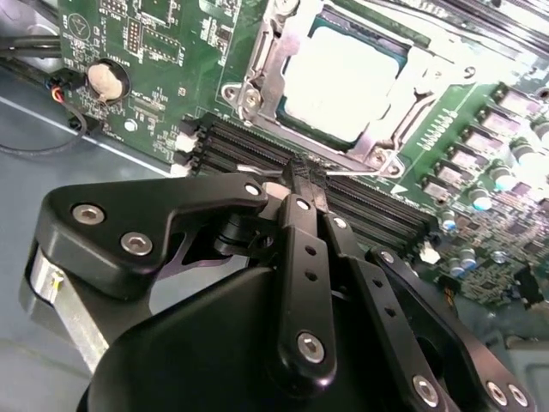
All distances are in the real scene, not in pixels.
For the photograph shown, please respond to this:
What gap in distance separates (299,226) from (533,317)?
0.175 meters

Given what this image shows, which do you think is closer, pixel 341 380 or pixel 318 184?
pixel 341 380

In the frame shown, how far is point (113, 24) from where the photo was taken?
167mm

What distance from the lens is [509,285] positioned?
0.681ft

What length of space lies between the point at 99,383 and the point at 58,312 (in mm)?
28

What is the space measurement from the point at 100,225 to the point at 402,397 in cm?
6.8

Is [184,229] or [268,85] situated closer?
[184,229]

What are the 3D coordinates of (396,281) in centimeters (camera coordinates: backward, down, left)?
(-10.8, 2.5, -3.9)

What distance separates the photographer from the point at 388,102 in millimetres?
151

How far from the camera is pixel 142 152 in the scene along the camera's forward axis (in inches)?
8.45

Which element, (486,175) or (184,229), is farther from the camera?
(486,175)

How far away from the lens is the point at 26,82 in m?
0.221

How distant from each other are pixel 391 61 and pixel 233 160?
0.098m

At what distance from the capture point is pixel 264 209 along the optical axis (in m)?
0.116

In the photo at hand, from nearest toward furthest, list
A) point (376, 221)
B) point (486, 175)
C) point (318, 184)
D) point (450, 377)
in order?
point (450, 377)
point (318, 184)
point (486, 175)
point (376, 221)

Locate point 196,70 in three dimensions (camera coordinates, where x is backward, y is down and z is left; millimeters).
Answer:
(-172, -68, 39)

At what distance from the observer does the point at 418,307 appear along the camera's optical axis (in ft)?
0.330

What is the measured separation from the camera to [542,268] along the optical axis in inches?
7.57

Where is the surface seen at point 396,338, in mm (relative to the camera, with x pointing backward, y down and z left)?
(-75, 30, -27)

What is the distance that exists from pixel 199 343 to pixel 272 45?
13.1 centimetres

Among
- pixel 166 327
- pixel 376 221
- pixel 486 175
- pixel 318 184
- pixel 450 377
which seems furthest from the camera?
pixel 376 221

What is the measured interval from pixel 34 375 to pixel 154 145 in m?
0.131

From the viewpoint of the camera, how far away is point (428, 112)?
0.152 m
